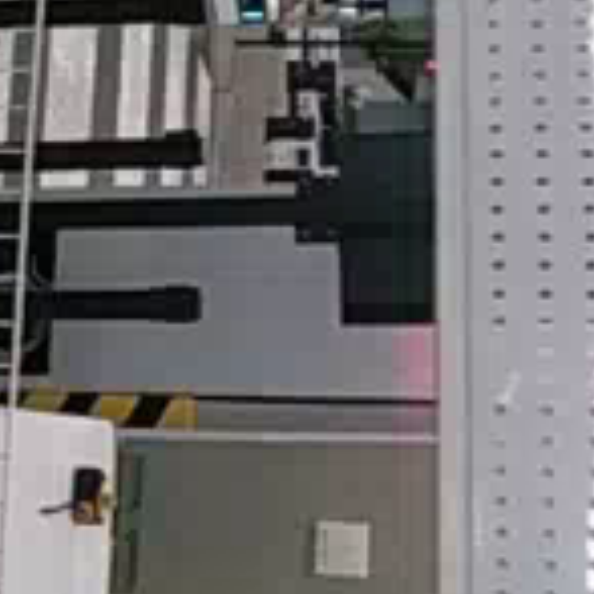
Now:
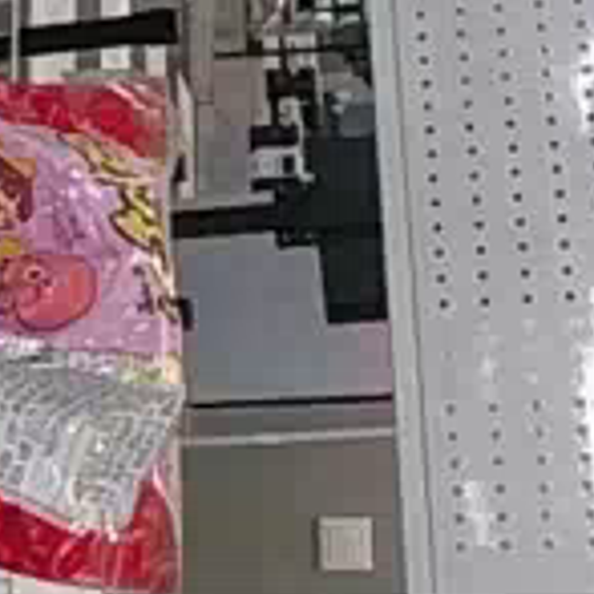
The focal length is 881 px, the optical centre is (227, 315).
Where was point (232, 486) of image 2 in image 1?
[229, 484]
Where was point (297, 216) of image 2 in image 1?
[317, 211]
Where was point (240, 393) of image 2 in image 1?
[244, 389]
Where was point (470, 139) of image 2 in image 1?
[540, 145]
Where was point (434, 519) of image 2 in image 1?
[473, 561]
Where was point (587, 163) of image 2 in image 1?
out of view
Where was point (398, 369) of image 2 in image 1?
[444, 391]
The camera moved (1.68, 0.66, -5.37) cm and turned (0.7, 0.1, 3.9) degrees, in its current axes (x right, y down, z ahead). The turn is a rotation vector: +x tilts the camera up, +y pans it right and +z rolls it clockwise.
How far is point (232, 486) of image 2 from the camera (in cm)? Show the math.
Match in image 1: (229, 484)
Lens distortion: small
With the camera's turn undone = (229, 484) rotated by (-0.7, -0.1, -3.9) degrees = (239, 495)
Disparity in y = 495 - 486 = 9 px, too small to triangulate
Depth by eye ~ 217.8 cm
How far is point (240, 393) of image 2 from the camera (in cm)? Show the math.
Match in image 1: (244, 389)
Lens distortion: small
With the camera's turn undone = (244, 389) rotated by (-0.7, -0.1, -3.9) degrees = (248, 399)
Disparity in x = 248 - 240 = 8 px, too small to triangulate
Depth by eye ~ 221.2 cm
